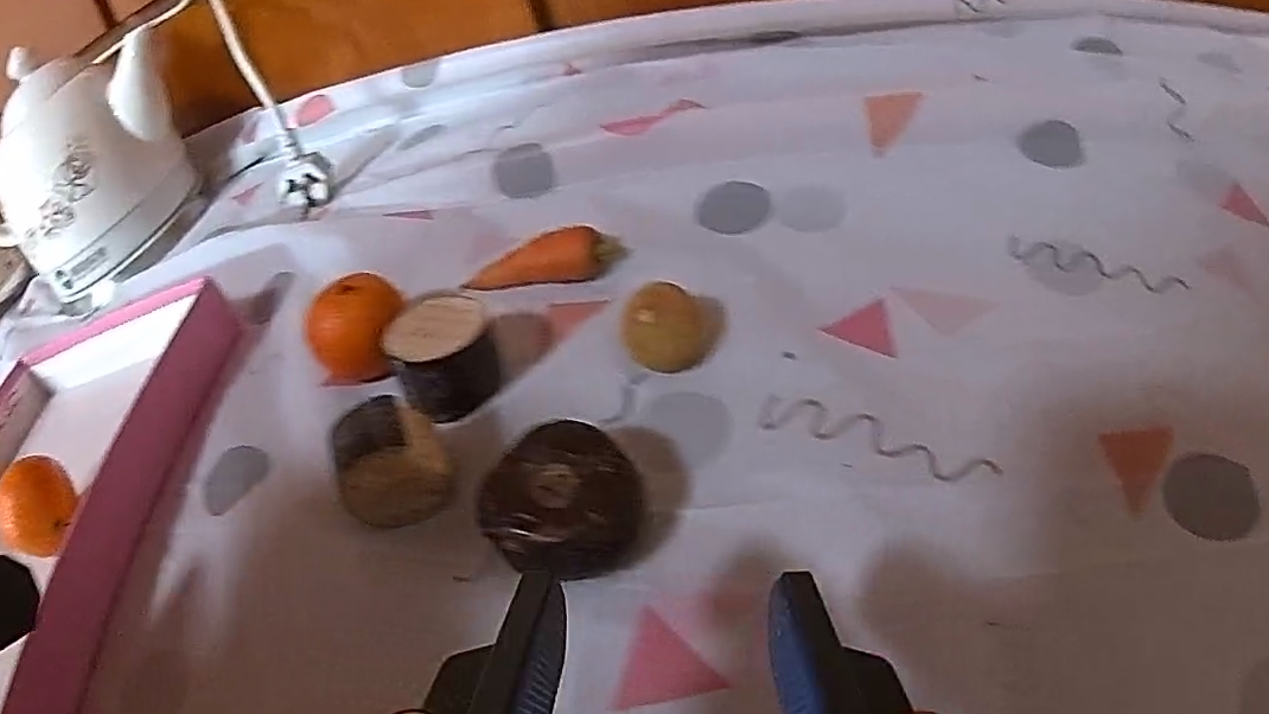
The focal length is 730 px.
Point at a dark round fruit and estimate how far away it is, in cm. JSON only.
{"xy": [563, 501], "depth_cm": 17.5}
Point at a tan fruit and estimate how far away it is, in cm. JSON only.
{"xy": [670, 325], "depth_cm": 22.1}
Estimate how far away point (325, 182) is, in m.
0.380
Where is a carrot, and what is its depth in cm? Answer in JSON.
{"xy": [546, 260], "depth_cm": 26.6}
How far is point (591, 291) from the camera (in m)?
0.267
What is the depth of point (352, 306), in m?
0.239
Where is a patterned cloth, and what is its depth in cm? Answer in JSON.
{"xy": [1156, 400], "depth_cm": 18.0}
